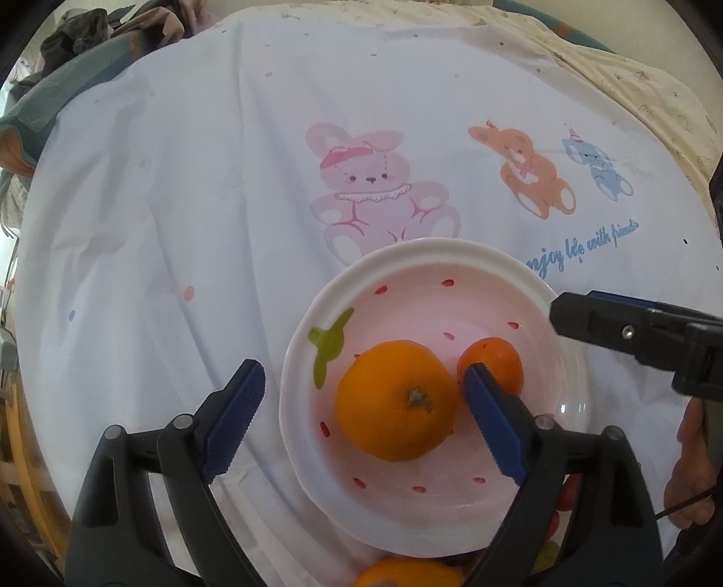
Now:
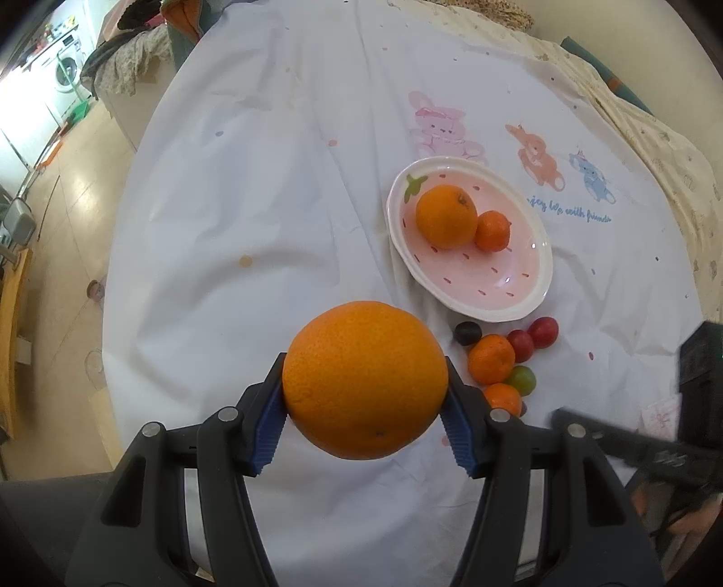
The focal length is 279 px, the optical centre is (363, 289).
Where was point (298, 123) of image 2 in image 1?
[143, 270]
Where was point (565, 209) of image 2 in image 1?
[587, 242]
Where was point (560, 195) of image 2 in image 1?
[574, 220]
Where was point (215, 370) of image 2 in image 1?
out of view
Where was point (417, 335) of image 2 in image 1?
moved
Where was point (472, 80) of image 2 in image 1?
[403, 76]
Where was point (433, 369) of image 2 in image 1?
moved
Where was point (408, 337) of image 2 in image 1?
moved
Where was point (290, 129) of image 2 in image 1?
[134, 287]
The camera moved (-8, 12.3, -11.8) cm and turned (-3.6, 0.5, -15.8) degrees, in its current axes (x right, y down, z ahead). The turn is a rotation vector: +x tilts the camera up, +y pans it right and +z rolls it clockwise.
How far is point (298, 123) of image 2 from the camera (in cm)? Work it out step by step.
Same point in image 1: (143, 270)
Lens distortion: too large to triangulate
Depth ≈ 27.5 cm
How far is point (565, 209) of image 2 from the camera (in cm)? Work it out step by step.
Same point in image 1: (587, 242)
Lens distortion: too large to triangulate
Depth ≈ 32.1 cm
